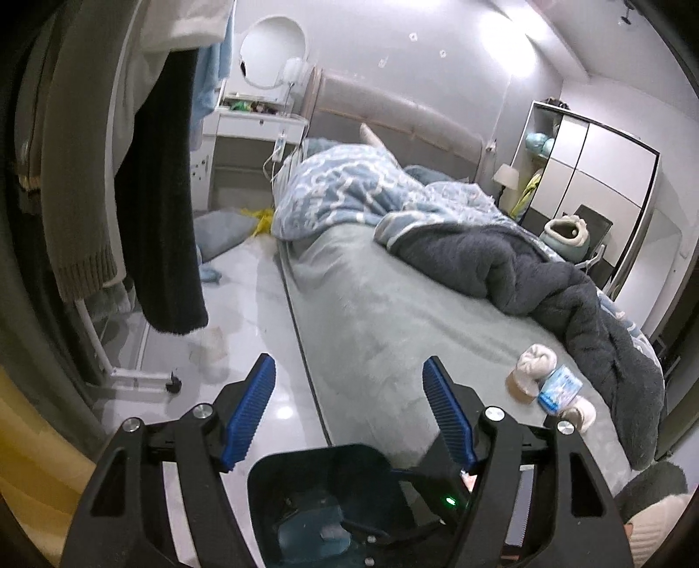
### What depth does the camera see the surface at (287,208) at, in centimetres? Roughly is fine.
91 cm.

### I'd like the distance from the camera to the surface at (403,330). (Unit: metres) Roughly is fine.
0.42 m.

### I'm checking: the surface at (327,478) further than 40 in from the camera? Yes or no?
No.

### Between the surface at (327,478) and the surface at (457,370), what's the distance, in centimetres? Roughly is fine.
35 cm.

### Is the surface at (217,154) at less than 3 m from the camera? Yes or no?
Yes.

